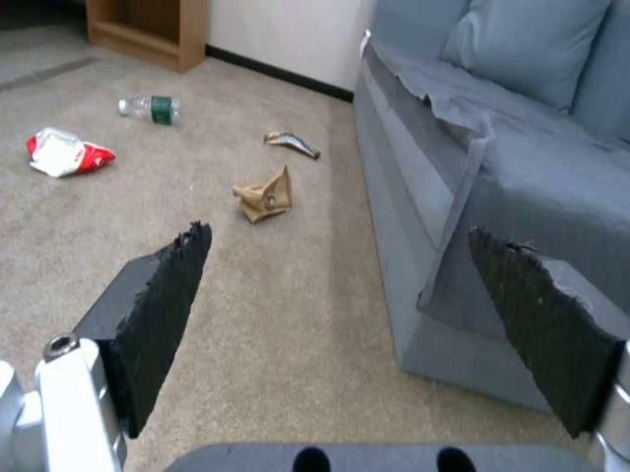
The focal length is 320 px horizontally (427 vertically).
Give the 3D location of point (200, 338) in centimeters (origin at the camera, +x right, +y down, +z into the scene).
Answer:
(-18.1, 12.0, 50.0)

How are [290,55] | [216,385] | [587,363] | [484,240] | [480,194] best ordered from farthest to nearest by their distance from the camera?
[290,55] > [216,385] > [480,194] > [484,240] > [587,363]

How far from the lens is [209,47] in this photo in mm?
1767

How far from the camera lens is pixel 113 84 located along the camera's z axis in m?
1.15

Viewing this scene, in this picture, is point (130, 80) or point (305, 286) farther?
point (130, 80)

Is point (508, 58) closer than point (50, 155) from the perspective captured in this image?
No

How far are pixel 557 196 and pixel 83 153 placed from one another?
2.920 feet

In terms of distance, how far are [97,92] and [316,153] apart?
2.482 feet

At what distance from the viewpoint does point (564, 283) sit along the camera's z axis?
0.09m

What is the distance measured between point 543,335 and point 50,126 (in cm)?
109.8

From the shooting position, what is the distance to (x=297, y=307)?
23.69 inches

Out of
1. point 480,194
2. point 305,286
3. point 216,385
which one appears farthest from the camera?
point 305,286

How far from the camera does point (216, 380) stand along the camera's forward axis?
0.46m

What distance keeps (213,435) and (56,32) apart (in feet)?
5.44

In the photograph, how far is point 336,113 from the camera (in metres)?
1.62

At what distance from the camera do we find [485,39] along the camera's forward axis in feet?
4.14

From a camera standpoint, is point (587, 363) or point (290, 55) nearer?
point (587, 363)

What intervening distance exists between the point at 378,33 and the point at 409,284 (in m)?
1.28

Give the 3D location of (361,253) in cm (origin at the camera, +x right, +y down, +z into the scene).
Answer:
(11.1, 3.1, 78.7)

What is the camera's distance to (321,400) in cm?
47.7

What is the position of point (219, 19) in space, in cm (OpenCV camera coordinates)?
(-52.0, -87.7, 171.2)

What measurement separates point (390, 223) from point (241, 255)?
0.33 meters

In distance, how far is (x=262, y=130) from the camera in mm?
1206
